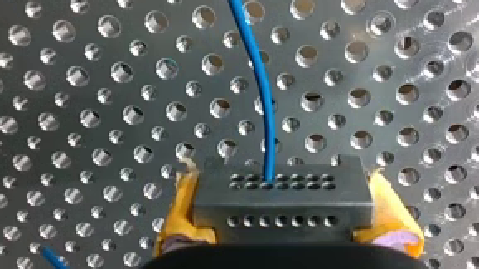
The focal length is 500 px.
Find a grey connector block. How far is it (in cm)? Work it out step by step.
Pixel: (307, 208)
Opposite edges: (194, 202), (370, 198)
Size in the image = sqrt((370 - 194)^2 + (202 - 198)^2) = 176 px
Actual size ≈ 4.1 cm
Distance from the camera = focal length * actual size / size in the image = 500 * 4.1 / 176 = 11.6 cm
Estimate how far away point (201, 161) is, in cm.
23.2
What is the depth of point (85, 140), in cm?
23.1
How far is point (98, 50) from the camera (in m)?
0.21
